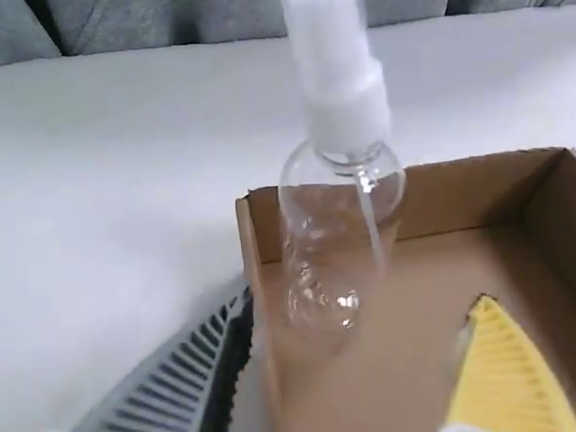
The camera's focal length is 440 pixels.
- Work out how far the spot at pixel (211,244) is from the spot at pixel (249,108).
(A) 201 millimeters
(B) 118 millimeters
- (B)
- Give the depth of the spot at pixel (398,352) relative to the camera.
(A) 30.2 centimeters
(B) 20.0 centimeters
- (B)
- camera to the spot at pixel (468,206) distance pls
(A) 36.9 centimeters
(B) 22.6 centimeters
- (B)
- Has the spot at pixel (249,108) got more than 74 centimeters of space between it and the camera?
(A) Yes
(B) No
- (B)
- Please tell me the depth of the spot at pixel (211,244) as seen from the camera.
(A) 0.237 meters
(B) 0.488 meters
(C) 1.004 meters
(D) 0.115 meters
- (A)
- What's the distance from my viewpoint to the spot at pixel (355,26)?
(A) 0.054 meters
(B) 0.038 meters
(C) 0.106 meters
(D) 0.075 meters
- (C)
